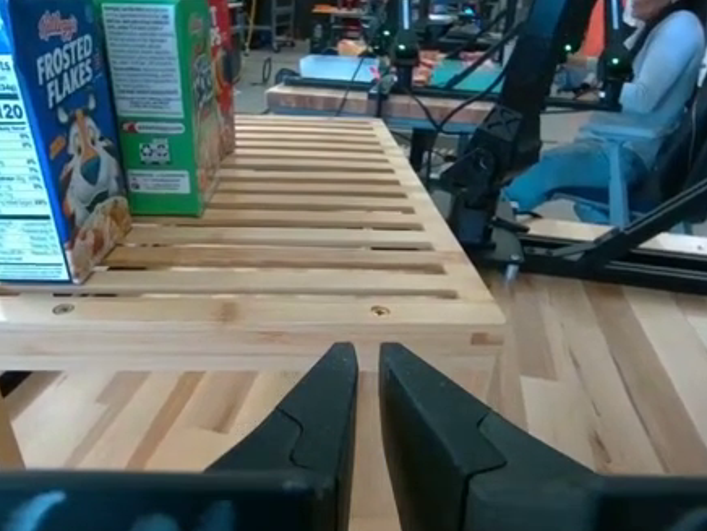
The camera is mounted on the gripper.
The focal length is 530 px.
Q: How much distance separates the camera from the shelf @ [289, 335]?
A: About 8.8 in.
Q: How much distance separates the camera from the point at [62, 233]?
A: About 8.5 in.
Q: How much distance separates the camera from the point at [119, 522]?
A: About 1.3 in.
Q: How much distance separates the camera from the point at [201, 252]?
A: About 10.9 in.
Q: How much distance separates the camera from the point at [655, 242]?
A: About 29.2 in.
